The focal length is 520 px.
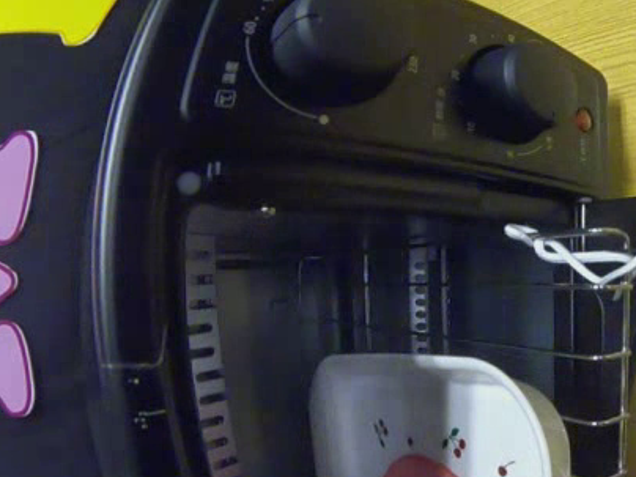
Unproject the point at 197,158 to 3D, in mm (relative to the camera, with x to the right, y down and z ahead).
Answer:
(-28, -20, 111)

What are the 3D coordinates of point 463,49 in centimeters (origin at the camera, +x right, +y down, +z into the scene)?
(3.6, -6.4, 14.0)

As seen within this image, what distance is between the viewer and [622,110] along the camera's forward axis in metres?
0.198

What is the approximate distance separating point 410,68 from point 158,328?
0.093 m

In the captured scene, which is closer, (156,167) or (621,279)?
(156,167)

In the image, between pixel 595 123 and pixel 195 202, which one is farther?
pixel 595 123

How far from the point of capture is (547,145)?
15.3 centimetres

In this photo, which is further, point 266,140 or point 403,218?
point 403,218

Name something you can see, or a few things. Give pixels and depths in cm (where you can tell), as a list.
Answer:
- black toaster oven [395,74]: 12.2 cm
- white square plate [428,440]
- wire rack [603,375]
- white tie [584,263]

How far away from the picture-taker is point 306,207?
0.124 meters

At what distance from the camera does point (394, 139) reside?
12.7cm

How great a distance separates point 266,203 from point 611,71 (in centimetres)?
18.3

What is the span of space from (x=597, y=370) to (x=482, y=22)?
0.137m

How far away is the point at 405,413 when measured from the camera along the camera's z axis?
0.200m

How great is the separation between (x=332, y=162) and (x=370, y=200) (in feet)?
0.050

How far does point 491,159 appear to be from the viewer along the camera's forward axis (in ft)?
0.465

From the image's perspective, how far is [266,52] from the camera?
4.57 inches

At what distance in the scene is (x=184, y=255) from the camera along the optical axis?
0.114 m
